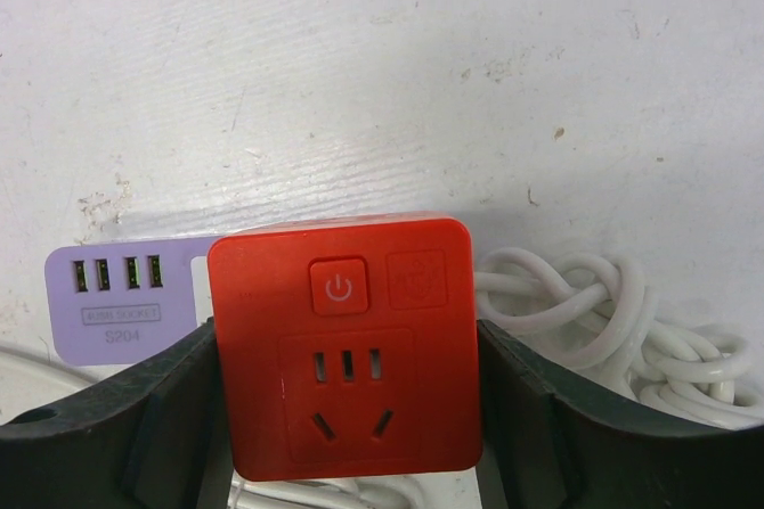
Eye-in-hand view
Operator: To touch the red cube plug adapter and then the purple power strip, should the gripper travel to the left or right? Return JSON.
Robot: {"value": "left"}
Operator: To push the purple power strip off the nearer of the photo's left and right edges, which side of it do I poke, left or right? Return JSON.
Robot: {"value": "right"}
